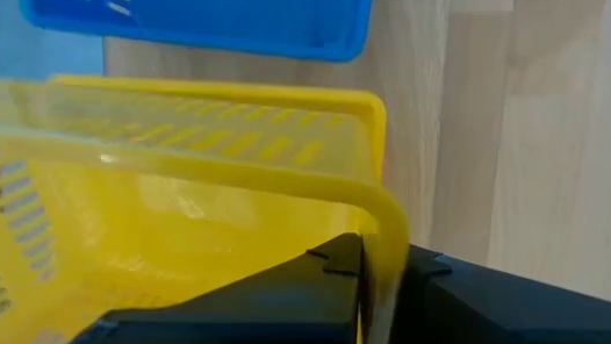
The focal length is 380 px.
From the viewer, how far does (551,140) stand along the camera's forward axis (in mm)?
223

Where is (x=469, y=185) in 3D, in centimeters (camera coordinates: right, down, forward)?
(10.7, 0.9, 23.7)

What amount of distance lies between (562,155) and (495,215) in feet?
0.178

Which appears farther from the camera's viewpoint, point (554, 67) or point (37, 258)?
point (554, 67)

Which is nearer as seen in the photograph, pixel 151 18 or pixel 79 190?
pixel 79 190

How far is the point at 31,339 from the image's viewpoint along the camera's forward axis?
0.167m

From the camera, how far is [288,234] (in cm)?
17.6

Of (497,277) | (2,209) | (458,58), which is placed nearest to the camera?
(497,277)

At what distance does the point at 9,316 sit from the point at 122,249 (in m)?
0.053

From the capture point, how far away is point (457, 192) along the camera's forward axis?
0.240 m

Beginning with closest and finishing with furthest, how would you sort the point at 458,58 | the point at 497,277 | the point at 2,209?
1. the point at 497,277
2. the point at 2,209
3. the point at 458,58

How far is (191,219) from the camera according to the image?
18.8cm

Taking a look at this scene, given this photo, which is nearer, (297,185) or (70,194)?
(297,185)

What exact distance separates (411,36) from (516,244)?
0.482ft

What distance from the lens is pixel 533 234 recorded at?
23.0cm

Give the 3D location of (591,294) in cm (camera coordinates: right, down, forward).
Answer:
(18.2, 7.8, 22.3)

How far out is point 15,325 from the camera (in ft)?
0.554

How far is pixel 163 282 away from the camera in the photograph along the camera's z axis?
7.78 inches

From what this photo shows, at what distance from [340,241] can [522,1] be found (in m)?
0.213

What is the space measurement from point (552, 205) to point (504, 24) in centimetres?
11.5

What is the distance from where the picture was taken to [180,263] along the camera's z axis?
19.7cm

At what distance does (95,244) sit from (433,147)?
206 mm

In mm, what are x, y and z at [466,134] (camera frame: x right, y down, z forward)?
(103, -24, 235)
